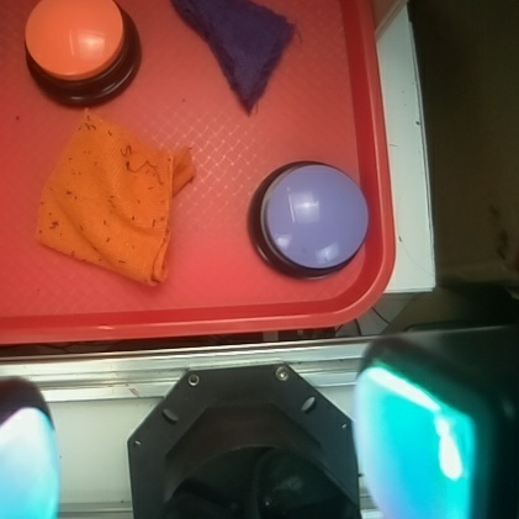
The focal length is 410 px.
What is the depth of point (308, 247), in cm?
27.9
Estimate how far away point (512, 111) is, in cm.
27.2
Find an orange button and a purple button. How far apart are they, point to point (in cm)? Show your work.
Orange button: pixel (75, 24), depth: about 27.2 cm
Purple button: pixel (314, 207), depth: about 27.9 cm
Offset in the image plane: about 20.8 cm
Depth offset = 27.9 - 27.2 = 0.7 cm
Distance = sqrt(offset in the image plane^2 + depth offset^2) = sqrt(20.8^2 + 0.7^2) = 20.8 cm
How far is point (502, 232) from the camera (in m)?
0.30
